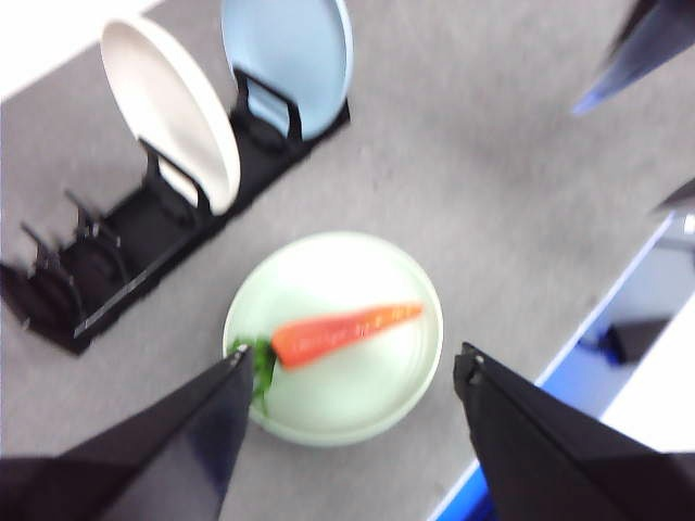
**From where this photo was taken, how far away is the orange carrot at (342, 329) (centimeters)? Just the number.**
45.2

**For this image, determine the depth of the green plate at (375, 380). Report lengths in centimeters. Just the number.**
44.6

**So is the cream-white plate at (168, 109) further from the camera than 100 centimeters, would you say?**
No.

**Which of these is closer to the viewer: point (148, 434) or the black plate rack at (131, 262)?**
point (148, 434)

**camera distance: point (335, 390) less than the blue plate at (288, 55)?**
Yes.

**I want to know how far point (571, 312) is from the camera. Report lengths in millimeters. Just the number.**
461

